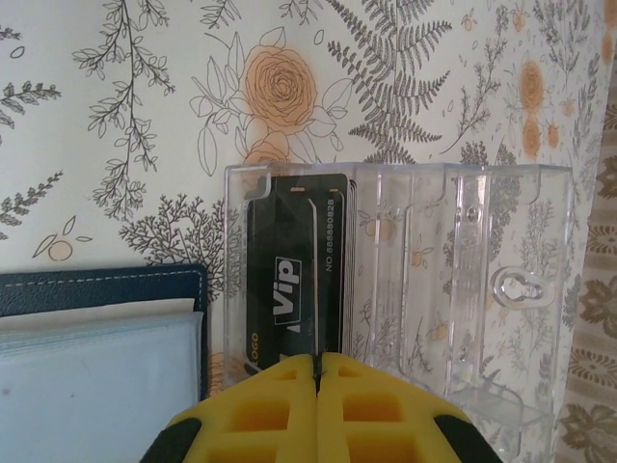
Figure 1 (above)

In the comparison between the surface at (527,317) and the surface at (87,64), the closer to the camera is the surface at (87,64).
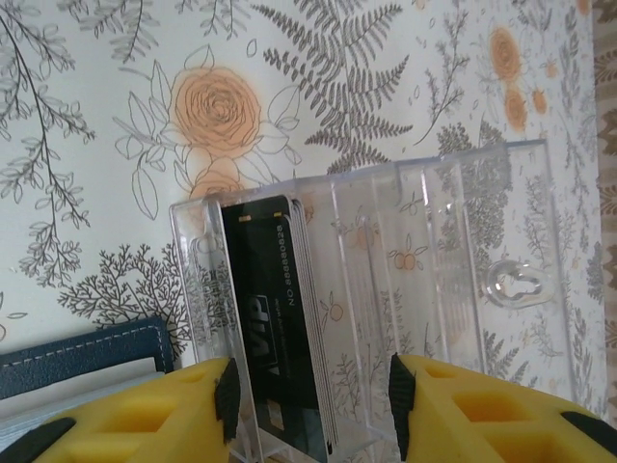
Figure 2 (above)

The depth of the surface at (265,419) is fifteen centimetres.
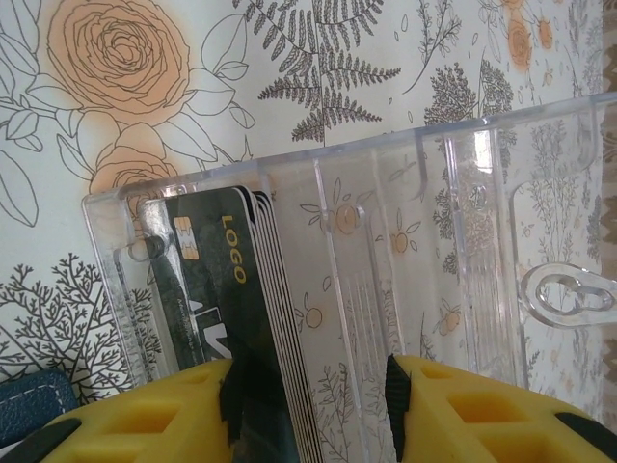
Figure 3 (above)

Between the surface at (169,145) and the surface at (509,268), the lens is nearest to the surface at (169,145).
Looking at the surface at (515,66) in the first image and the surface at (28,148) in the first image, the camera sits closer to the surface at (28,148) in the first image.
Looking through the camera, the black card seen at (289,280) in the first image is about sixteen centimetres away.
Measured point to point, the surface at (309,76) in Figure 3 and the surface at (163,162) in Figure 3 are seven centimetres apart.
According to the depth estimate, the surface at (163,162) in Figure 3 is twelve centimetres from the camera.
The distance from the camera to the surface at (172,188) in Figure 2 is fifteen centimetres.
